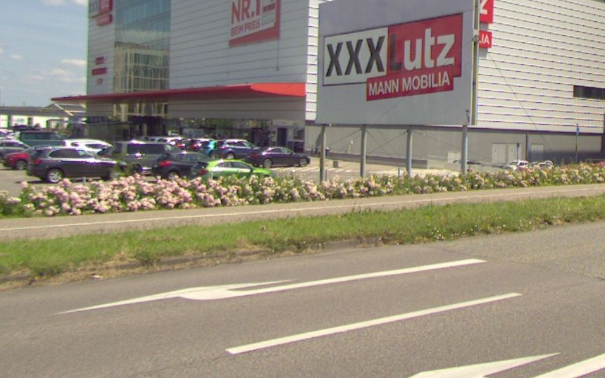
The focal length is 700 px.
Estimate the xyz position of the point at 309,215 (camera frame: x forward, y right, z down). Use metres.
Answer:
(11.16, 0.14, 0.40)

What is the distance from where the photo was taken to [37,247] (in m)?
8.63

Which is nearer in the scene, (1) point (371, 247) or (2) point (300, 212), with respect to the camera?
(1) point (371, 247)

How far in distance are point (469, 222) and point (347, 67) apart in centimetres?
1337

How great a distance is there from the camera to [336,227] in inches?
398

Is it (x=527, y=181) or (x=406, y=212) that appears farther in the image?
(x=527, y=181)

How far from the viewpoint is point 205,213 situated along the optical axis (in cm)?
1258

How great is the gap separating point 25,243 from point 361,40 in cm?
1580

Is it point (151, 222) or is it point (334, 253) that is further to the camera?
point (151, 222)

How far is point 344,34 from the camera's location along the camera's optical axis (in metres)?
23.7

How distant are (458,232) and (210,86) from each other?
60.6 meters

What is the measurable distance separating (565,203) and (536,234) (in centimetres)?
285

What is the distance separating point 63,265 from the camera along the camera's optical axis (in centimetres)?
804

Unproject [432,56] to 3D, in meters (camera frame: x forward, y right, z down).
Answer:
(19.81, 3.76, -3.70)

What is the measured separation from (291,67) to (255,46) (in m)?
7.92

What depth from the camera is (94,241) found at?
29.6ft

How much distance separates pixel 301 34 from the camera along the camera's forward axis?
216 ft

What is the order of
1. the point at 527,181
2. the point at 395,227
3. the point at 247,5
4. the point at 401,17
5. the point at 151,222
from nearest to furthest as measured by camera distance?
the point at 395,227
the point at 151,222
the point at 527,181
the point at 401,17
the point at 247,5

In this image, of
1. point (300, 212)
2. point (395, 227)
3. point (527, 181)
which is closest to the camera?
point (395, 227)

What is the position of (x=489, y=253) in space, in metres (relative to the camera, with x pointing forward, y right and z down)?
(9.05, 2.46, 0.82)

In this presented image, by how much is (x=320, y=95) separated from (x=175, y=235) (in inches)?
645

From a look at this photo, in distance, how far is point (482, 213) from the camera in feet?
38.9

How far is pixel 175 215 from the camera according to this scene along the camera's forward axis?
12.2 m
